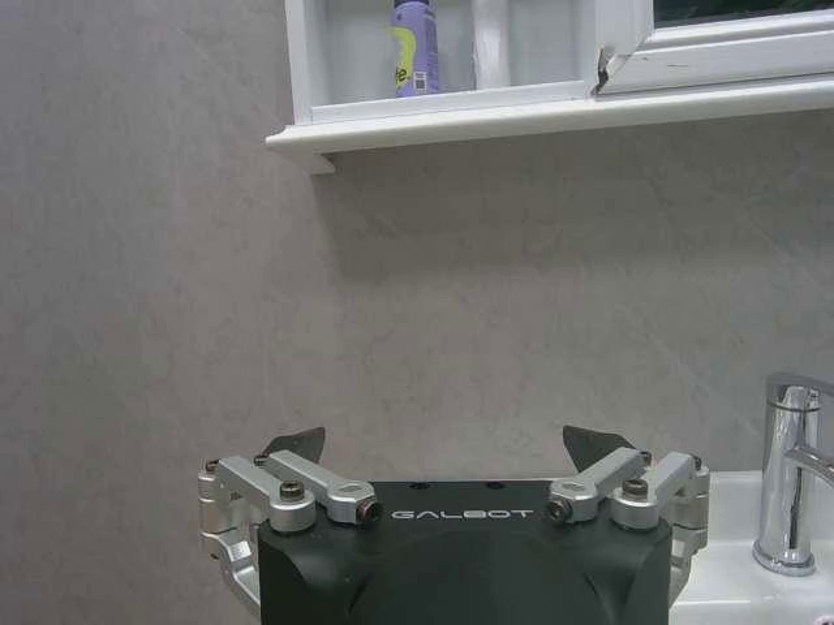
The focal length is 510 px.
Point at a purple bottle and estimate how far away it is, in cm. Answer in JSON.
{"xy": [412, 22], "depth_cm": 48.5}
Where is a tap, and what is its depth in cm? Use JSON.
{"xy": [795, 458], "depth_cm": 47.4}
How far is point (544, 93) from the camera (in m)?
0.454
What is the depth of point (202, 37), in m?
0.587
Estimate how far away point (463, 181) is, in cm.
57.0
